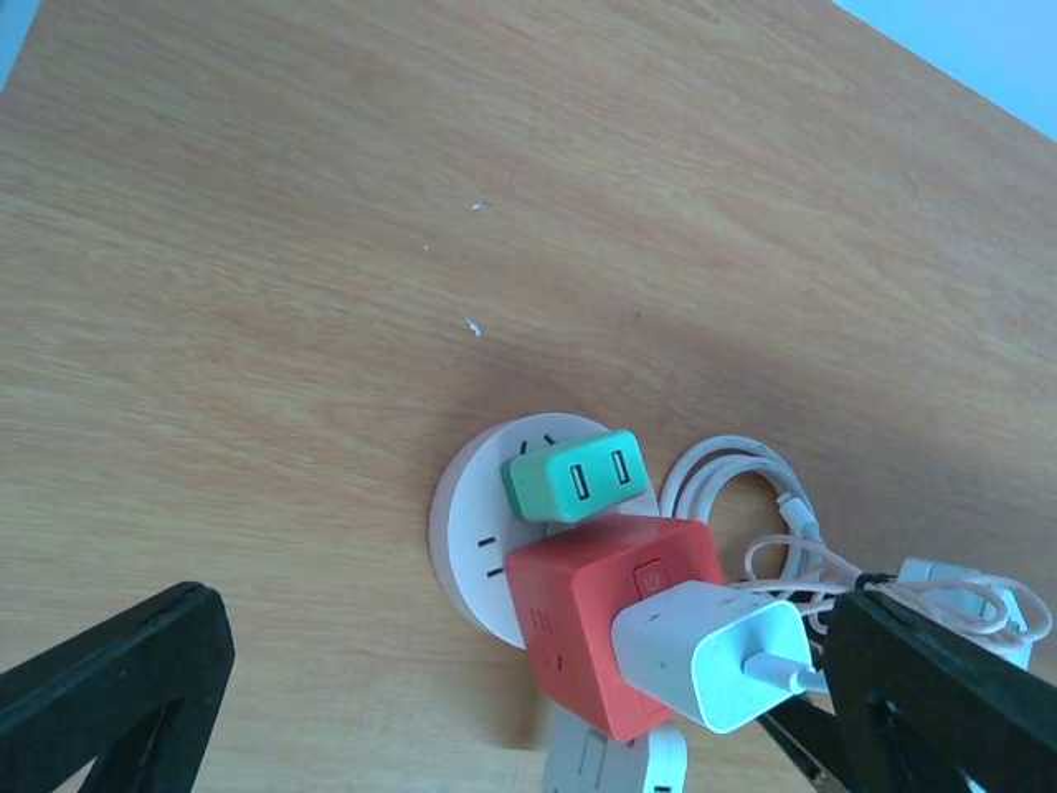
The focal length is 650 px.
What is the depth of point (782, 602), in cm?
18.8
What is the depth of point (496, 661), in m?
0.286
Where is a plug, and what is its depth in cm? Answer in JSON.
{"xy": [564, 483], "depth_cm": 22.8}
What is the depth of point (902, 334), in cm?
42.3
